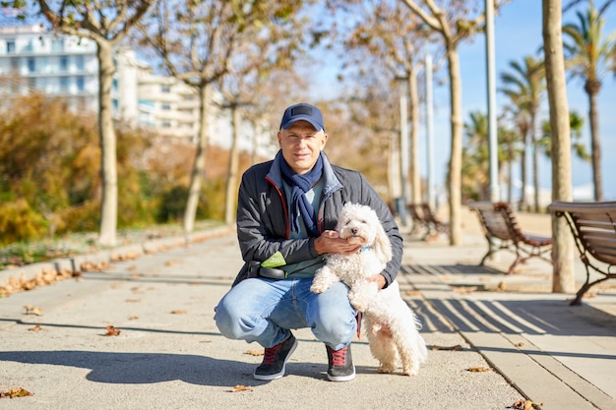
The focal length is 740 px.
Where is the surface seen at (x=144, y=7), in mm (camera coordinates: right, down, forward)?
(-3454, -4170, 15633)

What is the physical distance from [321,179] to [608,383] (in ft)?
7.34

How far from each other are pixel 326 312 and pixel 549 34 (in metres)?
5.63

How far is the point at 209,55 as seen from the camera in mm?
24156

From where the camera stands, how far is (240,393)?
461 centimetres

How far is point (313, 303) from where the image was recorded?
4680mm

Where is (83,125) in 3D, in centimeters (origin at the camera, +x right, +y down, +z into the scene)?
(-717, -254, 2364)

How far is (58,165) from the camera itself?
69.2 feet

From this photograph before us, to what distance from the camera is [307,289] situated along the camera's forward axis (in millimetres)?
4848

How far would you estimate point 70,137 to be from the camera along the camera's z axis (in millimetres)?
21766

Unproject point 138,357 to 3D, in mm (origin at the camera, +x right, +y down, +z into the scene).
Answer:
(-1303, 1171, 5691)

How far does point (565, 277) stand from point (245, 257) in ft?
16.8

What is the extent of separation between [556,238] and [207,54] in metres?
17.7

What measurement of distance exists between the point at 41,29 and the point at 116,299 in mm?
8418

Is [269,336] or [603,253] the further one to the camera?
[603,253]

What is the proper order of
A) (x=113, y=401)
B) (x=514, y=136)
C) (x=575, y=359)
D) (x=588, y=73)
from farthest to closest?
(x=514, y=136)
(x=588, y=73)
(x=575, y=359)
(x=113, y=401)

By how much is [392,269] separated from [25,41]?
74.2 metres

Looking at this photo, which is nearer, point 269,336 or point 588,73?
point 269,336

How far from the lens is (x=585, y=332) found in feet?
20.7

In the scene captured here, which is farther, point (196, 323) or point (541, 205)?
point (541, 205)

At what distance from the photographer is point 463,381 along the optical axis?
488cm

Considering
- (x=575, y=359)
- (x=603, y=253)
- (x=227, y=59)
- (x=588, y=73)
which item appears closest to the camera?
(x=575, y=359)

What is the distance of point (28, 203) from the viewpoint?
1833 cm
